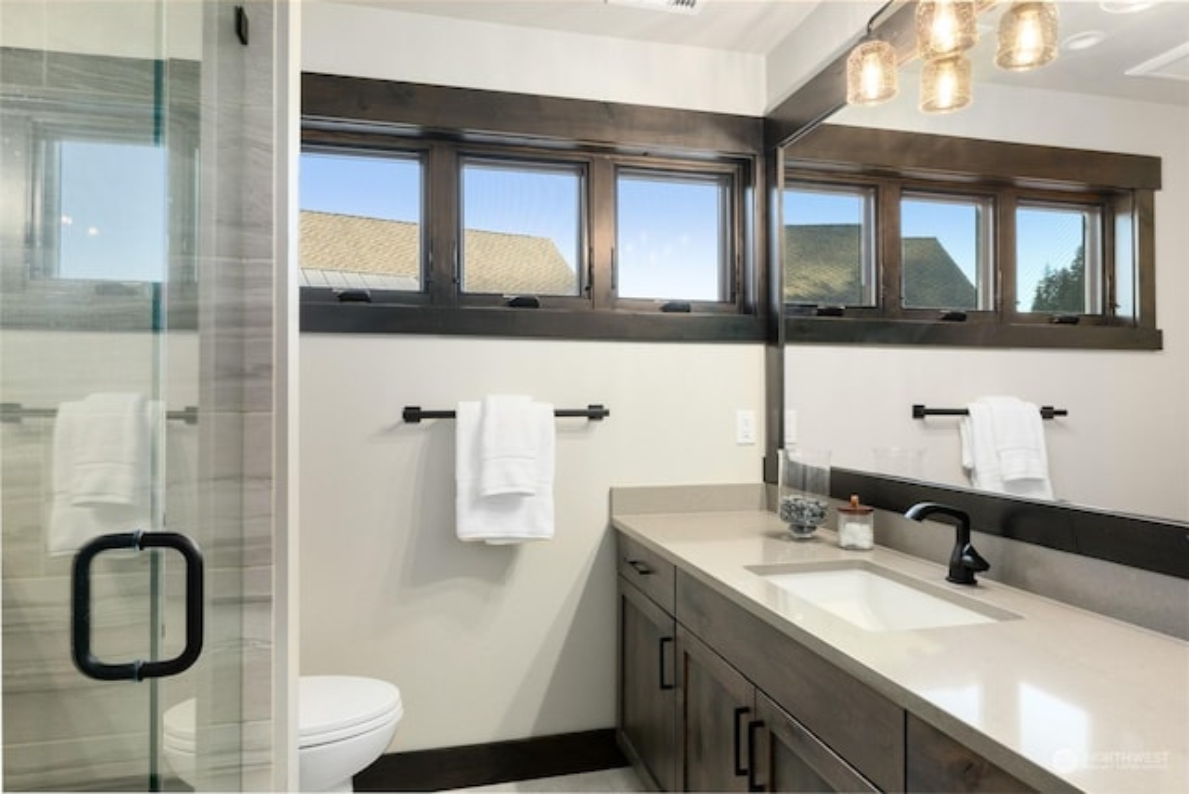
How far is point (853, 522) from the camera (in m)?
1.77
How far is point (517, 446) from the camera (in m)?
2.10
